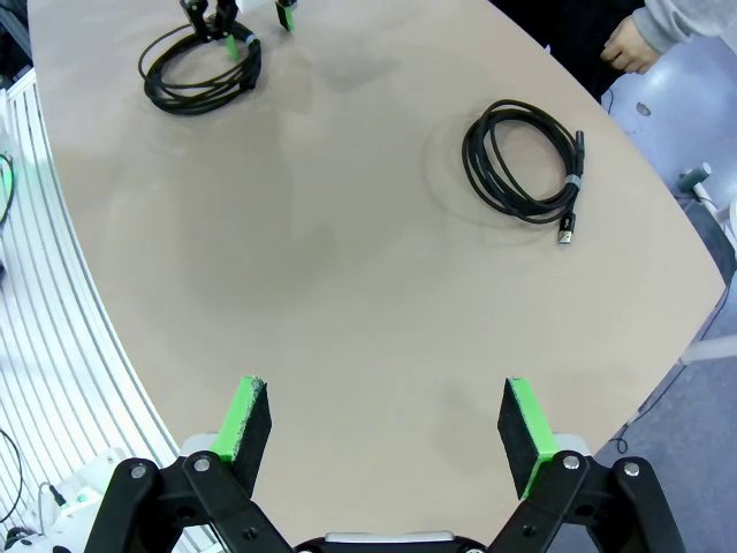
3D distance between the surface at (621,282) and the surface at (329,330) - 11.8 inches
the surface at (329,330) distance from viewpoint - 14.3 inches
shallower of the surface at (286,217) and the surface at (671,456) - The surface at (286,217)
3D dist the surface at (671,456) to the surface at (286,217) - 63.0 inches
the surface at (235,377) depth value - 13.8 inches
